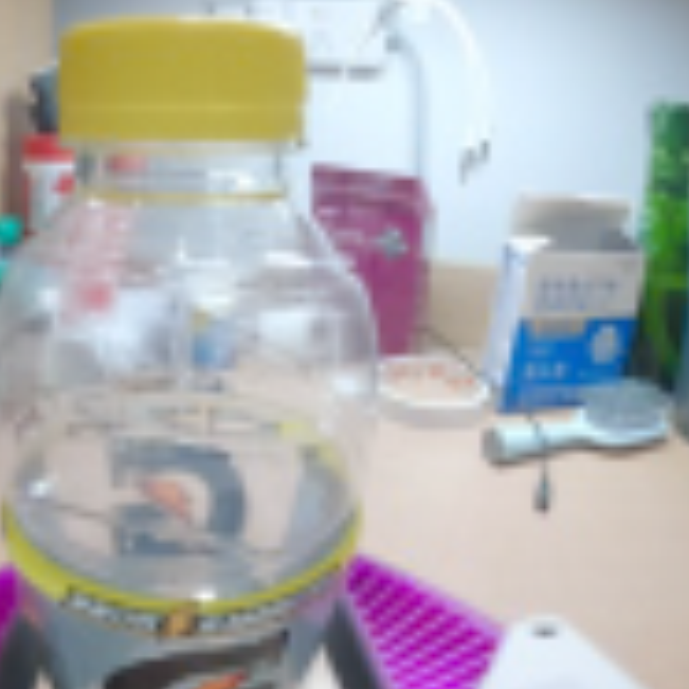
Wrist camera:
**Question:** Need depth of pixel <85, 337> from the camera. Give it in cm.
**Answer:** 7.1cm

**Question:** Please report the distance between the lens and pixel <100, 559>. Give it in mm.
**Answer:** 77mm

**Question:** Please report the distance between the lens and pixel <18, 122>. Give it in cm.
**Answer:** 52.1cm

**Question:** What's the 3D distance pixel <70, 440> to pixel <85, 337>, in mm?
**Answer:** 13mm

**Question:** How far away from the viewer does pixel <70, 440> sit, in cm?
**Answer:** 7.3cm

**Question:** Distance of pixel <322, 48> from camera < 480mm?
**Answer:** No

